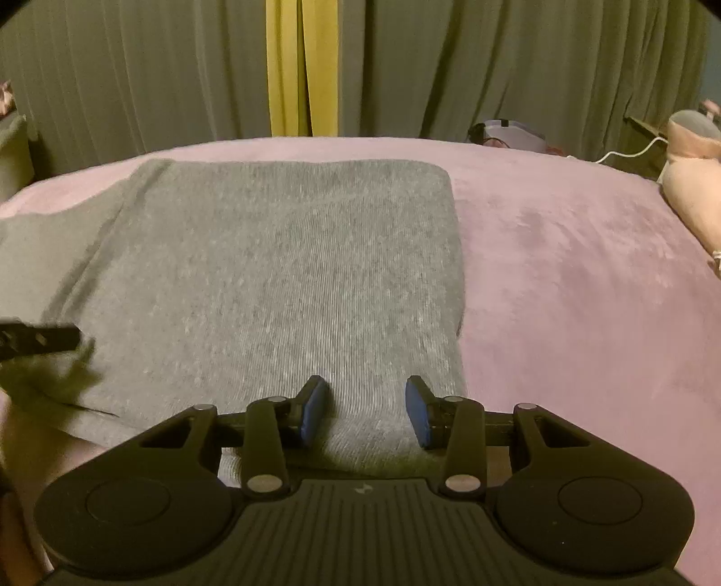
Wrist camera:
* **nearer to lens (the spot at (568,231) / the spot at (402,370)):** the spot at (402,370)
* **the spot at (606,286) range from camera:** 20.7 centimetres
* **camera proximity the spot at (175,315) vs the spot at (517,66):** the spot at (175,315)
* **the spot at (346,175) observed depth:** 23.6 centimetres
* **viewer distance to the spot at (540,240):** 24.1 centimetres
* **straight-line distance the spot at (346,175) to the spot at (568,231):** 19.6 centimetres
* **the spot at (175,315) distance from the spot at (402,370):** 13.7 centimetres
